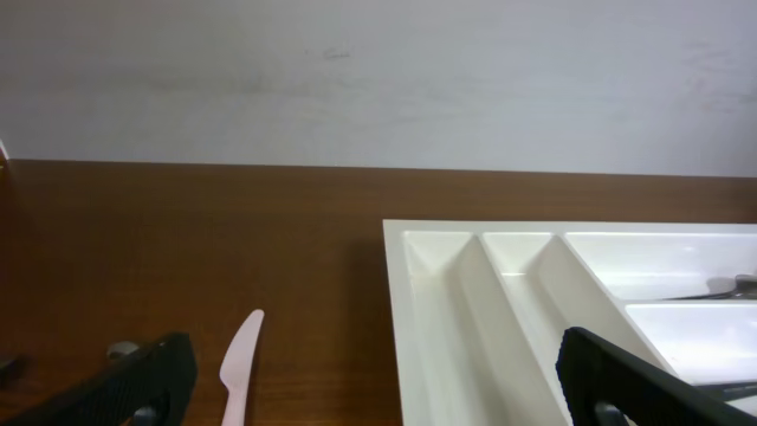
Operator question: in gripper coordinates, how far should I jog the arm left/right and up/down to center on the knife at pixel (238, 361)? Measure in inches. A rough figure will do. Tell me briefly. You'd move 4 in to the left and 6 in down.
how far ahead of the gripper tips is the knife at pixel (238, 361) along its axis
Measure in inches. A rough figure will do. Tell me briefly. The knife at pixel (238, 361): 5 in.
